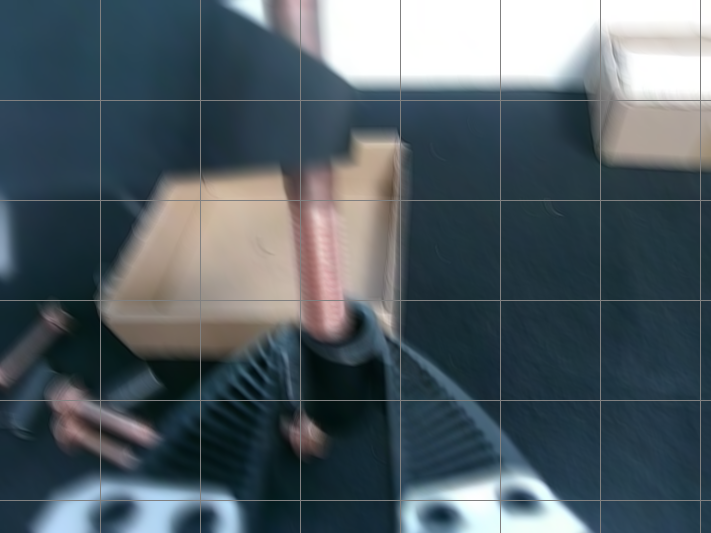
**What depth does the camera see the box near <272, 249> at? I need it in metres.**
0.341m

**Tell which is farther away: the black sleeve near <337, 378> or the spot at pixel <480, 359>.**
The spot at pixel <480, 359>

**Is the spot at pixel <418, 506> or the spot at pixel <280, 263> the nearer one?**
The spot at pixel <418, 506>

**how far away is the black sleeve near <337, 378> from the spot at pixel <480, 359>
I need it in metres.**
0.162m

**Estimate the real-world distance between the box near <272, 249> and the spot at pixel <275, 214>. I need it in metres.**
0.036m

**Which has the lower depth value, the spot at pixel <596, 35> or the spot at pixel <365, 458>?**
The spot at pixel <365, 458>

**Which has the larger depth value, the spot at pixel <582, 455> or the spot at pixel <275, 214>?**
The spot at pixel <275, 214>

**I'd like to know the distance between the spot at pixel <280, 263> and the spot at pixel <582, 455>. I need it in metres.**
0.206m

